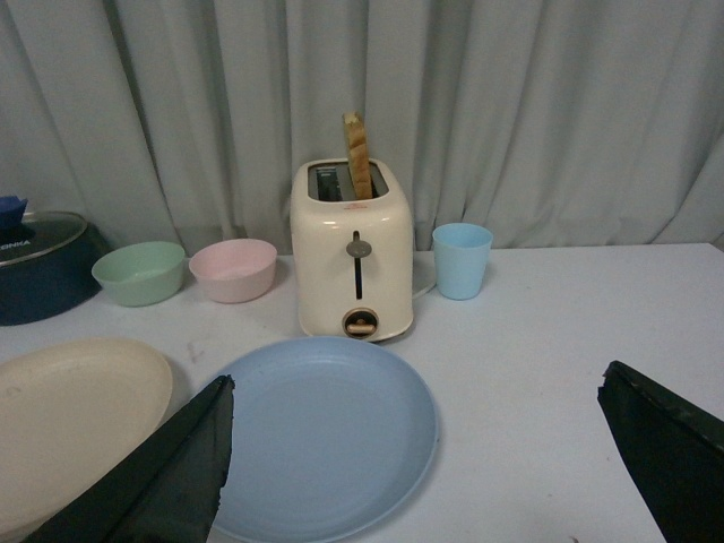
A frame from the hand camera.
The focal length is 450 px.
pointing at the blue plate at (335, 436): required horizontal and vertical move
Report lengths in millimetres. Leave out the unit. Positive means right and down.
[-33, 256]

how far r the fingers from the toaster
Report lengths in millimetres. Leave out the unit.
341

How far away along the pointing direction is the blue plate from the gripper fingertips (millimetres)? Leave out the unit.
202

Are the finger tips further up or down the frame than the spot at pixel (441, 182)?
down

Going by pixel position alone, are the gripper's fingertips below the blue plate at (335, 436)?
no

